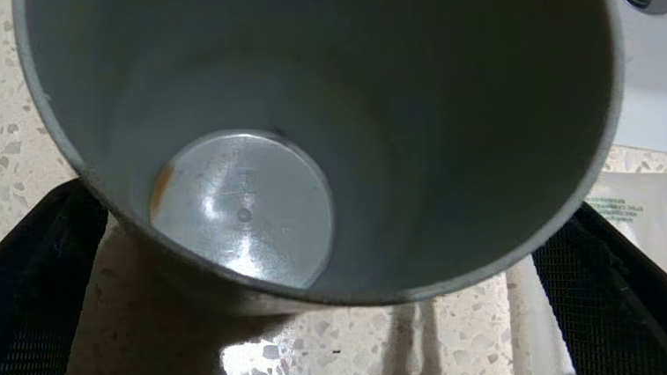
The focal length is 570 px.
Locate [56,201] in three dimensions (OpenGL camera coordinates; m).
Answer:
(-0.057, -0.003, -0.112)

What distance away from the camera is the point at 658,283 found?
10.4cm

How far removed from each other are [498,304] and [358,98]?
82 mm

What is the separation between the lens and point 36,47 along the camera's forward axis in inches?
2.80

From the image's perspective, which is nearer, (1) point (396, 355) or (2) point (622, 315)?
(2) point (622, 315)

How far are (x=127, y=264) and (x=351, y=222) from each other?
0.217 ft

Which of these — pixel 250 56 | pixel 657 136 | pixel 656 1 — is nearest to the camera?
pixel 250 56

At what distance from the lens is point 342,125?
0.531 ft

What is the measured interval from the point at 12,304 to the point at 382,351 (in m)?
0.11

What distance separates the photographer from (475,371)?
17.7 cm

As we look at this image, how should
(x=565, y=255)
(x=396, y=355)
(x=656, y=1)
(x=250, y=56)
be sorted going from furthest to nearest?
1. (x=656, y=1)
2. (x=396, y=355)
3. (x=250, y=56)
4. (x=565, y=255)

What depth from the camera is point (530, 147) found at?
0.334 ft

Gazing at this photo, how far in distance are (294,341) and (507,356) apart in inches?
2.61

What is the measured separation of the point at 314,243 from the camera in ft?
0.54

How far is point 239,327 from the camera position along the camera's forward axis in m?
0.16

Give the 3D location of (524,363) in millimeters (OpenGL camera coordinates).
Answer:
(58, -54, -179)

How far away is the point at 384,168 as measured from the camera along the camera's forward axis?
0.16 metres

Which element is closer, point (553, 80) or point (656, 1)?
point (553, 80)

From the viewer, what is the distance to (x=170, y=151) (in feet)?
0.54

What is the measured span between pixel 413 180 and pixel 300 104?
1.64 inches

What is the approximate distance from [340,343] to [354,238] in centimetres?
3.3

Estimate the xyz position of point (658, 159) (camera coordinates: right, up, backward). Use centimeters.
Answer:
(11.4, 0.9, -21.7)

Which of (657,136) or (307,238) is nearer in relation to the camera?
(307,238)
